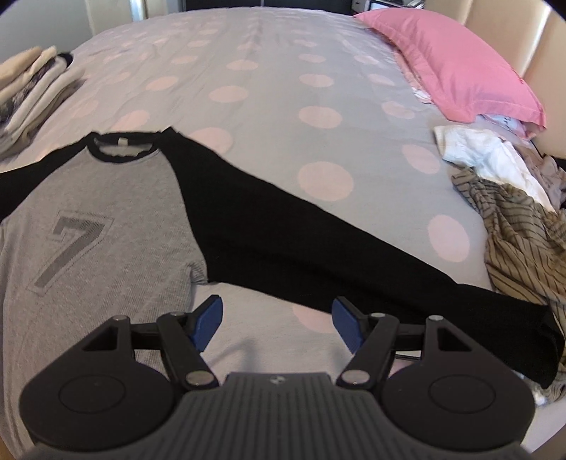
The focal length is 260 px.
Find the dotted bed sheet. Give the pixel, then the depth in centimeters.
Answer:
(276, 64), 51.9 centimeters

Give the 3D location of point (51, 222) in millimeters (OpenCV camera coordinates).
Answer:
(-310, -22, 262)

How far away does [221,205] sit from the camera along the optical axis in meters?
0.29

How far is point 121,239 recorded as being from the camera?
25.9 cm

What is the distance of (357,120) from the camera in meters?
0.41

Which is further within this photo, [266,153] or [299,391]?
[266,153]

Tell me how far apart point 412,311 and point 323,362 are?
0.10m

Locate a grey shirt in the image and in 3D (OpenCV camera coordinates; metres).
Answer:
(99,219), at (-0.218, -0.023, 0.269)

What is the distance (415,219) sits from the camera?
0.30 m

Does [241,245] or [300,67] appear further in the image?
[300,67]

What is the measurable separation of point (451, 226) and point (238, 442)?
1.186 ft

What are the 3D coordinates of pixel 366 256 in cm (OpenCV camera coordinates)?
(9.0, 1.8, 26.2)

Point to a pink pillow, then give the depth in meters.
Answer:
(453, 60), 0.467 meters

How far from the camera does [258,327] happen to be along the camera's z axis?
8.91 inches

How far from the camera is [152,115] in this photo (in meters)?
0.39

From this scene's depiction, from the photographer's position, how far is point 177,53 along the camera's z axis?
56.2cm

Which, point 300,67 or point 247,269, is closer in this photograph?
point 247,269

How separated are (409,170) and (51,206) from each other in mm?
532

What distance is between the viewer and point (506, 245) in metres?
0.26

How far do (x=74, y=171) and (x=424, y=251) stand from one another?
0.51 m
